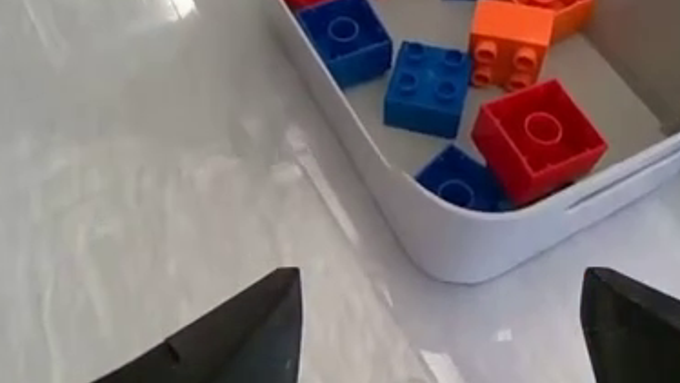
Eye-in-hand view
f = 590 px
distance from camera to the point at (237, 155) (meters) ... 0.258
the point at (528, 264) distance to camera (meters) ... 0.223
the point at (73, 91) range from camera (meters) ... 0.281
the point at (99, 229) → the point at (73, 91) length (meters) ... 0.075
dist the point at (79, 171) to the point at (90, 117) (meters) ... 0.028
